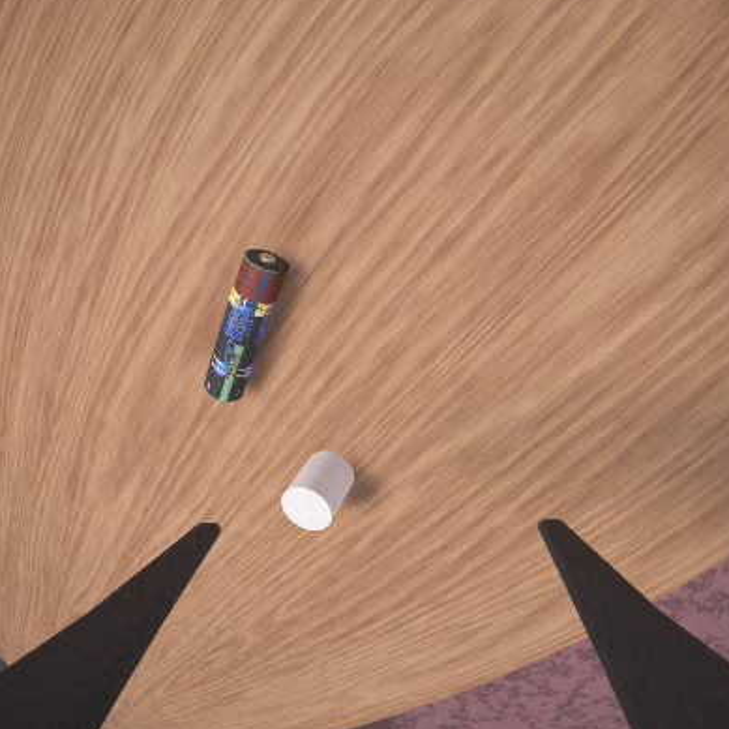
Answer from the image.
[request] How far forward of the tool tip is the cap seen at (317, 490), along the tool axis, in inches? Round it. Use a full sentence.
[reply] Measured along the approach axis, the fingertips are short of the cap seen at (317, 490) by 3 inches.
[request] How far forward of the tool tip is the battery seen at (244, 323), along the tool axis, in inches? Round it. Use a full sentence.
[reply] Measured along the approach axis, the fingertips are short of the battery seen at (244, 323) by 3 inches.
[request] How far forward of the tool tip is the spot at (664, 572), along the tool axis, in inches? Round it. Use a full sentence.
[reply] Measured along the approach axis, the fingertips are short of the spot at (664, 572) by 3 inches.
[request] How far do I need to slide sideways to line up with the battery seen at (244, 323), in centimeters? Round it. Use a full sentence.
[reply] Laterally, the battery seen at (244, 323) lies away from the gripper tips by 5 centimeters to the left.
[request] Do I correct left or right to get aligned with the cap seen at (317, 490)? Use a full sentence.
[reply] The cap seen at (317, 490) is positioned to the gripper's left.
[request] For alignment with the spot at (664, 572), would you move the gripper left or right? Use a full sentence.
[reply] To center on the spot at (664, 572), the arm must translate right.
